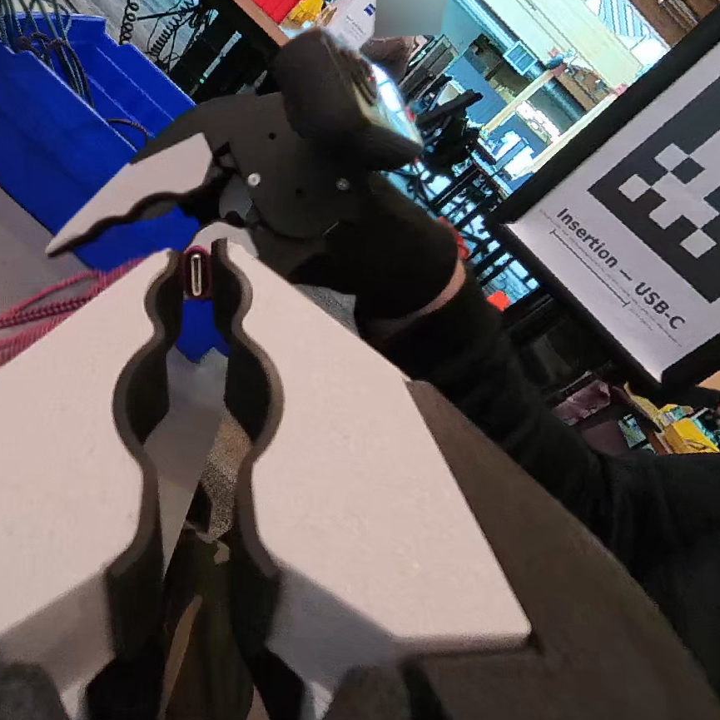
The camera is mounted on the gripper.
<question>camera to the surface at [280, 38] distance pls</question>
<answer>Close to 1.756m.</answer>
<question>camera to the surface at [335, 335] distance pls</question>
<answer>Close to 0.106m.</answer>
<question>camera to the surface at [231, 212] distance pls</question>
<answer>Close to 0.330m.</answer>
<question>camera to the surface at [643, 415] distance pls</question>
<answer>Close to 2.717m.</answer>
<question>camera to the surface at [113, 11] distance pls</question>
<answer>Close to 3.568m.</answer>
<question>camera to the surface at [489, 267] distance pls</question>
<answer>Close to 4.164m.</answer>
